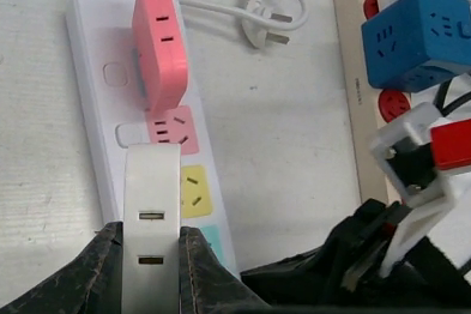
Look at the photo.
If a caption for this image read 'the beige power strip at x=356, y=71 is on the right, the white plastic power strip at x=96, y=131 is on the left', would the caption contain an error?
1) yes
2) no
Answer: 2
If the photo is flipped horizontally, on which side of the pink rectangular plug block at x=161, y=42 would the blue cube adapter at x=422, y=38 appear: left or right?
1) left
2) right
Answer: 1
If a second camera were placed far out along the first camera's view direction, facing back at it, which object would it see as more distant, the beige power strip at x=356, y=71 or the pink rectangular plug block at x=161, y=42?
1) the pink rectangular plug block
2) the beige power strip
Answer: 1
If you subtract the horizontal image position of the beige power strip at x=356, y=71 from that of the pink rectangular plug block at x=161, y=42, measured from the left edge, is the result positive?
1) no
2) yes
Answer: 1
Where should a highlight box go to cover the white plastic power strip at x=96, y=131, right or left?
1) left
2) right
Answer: 1
